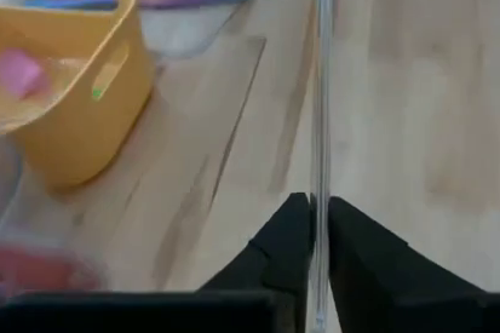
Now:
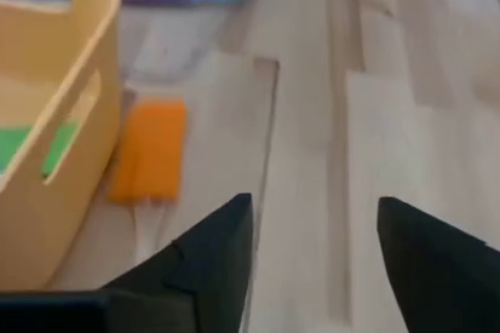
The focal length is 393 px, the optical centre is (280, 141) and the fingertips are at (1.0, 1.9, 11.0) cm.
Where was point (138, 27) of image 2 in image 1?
[173, 23]
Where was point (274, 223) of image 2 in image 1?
[242, 142]
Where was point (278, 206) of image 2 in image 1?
[246, 132]
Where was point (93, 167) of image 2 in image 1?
[133, 107]
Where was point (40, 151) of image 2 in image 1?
[90, 79]
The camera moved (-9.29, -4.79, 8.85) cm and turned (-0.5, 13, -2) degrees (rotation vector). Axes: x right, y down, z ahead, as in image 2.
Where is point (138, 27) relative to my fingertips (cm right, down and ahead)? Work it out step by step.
Match in image 1: (173, 23)
Lens distortion: small
With the camera's turn undone = (173, 23) rotated by (0.5, -13, 2) degrees = (73, 2)
Parallax in x = 73 − 138 = -65 px
Pixels from centre = 73 − 280 = -207 px
Depth = (focal length × move right − pixels from centre × move ahead) ÷ parallax = (393 × (-9.29) − (-207) × 8.85) ÷ (-65) = (-3650.97 − (-1831.95)) ÷ (-65) = -1819.02 ÷ (-65) = 28.0 cm
Right of the camera = (x − centre x) × depth ÷ focal length = (138 − 280) × 28.0 ÷ 393 = -10.1 cm
Down from the camera = (y − centre y) × depth ÷ focal length = (27 − 141) × 28.0 ÷ 393 = -8.1 cm
Offset = (right, down, depth) − fingertips = (-10.1, -8.1, 28.0) − (1.0, 1.9, 11.0) = (-11.1, -10.0, 17.0) cm
Is that point where the fingertips would close? no
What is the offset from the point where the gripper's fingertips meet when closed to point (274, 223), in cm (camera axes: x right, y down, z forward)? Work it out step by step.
Match in image 1: (242, 142)
Lens distortion: small
With the camera's turn undone = (242, 142) rotated by (0.5, -13, 2) degrees = (148, 136)
Parallax in x = 148 − 274 = -126 px
Pixels from centre = 148 − 280 = -132 px
Depth = (focal length × move right − pixels from centre × move ahead) ÷ parallax = (393 × (-9.29) − (-132) × 8.85) ÷ (-126) = (-3650.97 − (-1168.2)) ÷ (-126) = -2482.77 ÷ (-126) = 19.7 cm
Right of the camera = (x − centre x) × depth ÷ focal length = (274 − 280) × 19.7 ÷ 393 = -0.3 cm
Down from the camera = (y − centre y) × depth ÷ focal length = (223 − 141) × 19.7 ÷ 393 = 4.1 cm
Offset = (right, down, depth) − fingertips = (-0.3, 4.1, 19.7) − (1.0, 1.9, 11.0) = (-1.3, 2.2, 8.7) cm
Is that point where the fingertips would close? no
